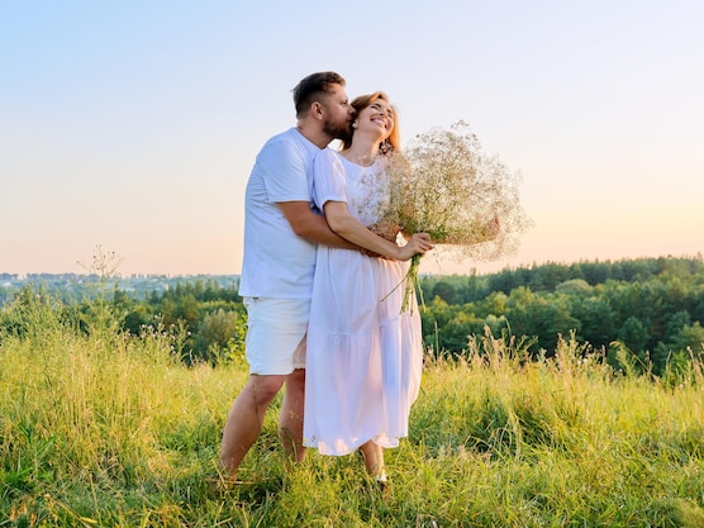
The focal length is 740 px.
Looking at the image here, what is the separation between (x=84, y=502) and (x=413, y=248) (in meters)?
1.96

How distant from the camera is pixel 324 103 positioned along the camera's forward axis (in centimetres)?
358

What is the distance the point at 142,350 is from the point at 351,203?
337 cm

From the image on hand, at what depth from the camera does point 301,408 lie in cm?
379

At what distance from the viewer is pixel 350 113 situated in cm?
361

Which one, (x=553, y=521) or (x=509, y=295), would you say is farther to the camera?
(x=509, y=295)

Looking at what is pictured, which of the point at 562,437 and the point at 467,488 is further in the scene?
the point at 562,437

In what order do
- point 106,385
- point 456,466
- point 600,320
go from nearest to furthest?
point 456,466 → point 106,385 → point 600,320

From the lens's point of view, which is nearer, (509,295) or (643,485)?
(643,485)

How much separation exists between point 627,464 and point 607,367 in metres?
2.78

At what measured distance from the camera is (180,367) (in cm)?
672

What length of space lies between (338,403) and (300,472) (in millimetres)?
374

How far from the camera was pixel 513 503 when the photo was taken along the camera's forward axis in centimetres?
351

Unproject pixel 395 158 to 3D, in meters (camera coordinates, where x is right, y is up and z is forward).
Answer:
(0.20, 0.49, 3.44)

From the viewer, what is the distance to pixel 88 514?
3.38m

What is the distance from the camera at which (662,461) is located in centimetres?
406

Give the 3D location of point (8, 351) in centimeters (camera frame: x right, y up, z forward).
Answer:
(-252, -64, 539)

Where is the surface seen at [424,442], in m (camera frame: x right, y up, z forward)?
(0.47, -1.15, 4.77)

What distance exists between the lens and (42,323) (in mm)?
5087

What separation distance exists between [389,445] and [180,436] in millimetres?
1783

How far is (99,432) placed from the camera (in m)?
4.34

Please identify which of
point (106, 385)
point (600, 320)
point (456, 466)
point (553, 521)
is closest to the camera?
point (553, 521)

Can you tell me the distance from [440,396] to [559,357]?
37.9 inches
